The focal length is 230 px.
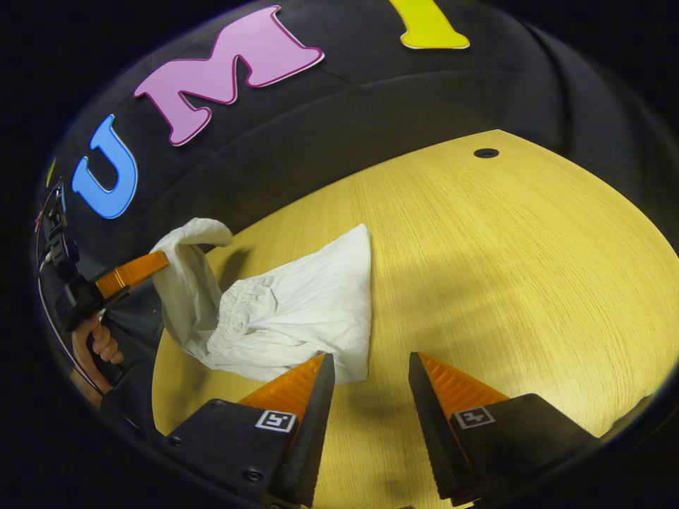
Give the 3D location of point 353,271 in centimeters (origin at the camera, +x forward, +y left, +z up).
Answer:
(24.7, -1.6, -2.2)

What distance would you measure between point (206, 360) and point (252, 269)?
0.710ft

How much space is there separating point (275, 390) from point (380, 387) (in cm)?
11.5

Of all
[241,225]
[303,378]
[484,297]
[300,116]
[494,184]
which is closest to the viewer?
[303,378]

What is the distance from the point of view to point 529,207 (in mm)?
207

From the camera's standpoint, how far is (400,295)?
0.230 m

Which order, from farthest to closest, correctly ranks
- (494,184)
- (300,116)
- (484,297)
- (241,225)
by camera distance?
(241,225) → (300,116) → (494,184) → (484,297)

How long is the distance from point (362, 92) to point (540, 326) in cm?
49.2

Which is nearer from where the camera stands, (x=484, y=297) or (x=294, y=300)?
(x=484, y=297)

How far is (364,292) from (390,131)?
395 mm

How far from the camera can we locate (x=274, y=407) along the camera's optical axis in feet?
0.260

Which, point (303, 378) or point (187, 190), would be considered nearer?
point (303, 378)

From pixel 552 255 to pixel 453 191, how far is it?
7.21 inches

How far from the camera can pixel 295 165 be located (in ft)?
1.553

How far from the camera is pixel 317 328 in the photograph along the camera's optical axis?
8.38 inches

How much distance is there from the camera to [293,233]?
1.420 ft

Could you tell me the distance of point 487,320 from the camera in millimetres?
161

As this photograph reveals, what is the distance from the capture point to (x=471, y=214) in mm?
252

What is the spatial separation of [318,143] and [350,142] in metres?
0.068

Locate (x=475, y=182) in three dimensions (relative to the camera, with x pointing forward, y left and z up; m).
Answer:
(0.286, -0.205, 0.129)

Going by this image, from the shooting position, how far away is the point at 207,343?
0.285 metres

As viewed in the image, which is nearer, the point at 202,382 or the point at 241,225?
the point at 202,382

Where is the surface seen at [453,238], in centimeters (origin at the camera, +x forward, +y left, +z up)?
(24.3, -13.4, 2.2)
